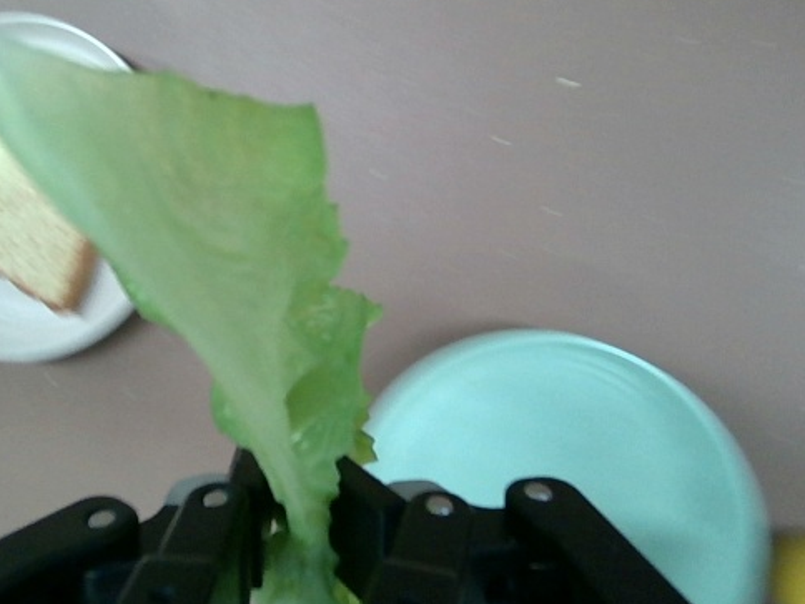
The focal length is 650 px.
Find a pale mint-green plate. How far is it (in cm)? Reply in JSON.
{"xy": [504, 406], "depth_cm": 34.2}
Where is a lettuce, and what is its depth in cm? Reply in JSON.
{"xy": [193, 185], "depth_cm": 12.3}
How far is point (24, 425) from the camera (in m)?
0.399
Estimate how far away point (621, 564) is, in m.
0.090
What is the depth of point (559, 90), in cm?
34.3
